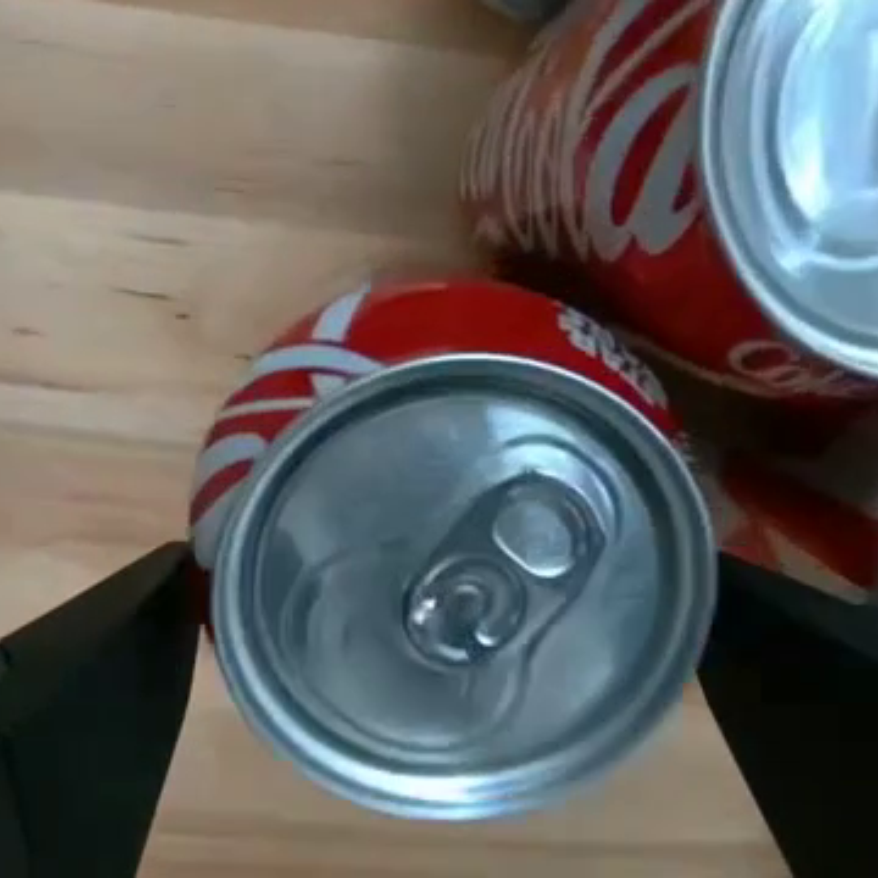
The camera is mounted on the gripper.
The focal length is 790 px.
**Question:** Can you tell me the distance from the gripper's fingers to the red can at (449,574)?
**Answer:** 1.0 in.

